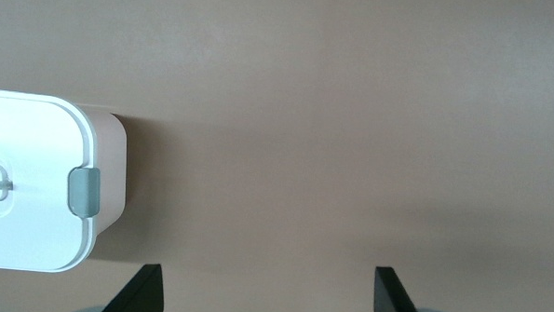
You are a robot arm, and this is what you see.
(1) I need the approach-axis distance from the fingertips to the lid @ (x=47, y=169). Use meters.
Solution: about 0.299 meters
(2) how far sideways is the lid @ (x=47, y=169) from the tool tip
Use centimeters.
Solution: left 30.7 centimeters
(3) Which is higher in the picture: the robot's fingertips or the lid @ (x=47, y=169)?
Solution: the lid @ (x=47, y=169)
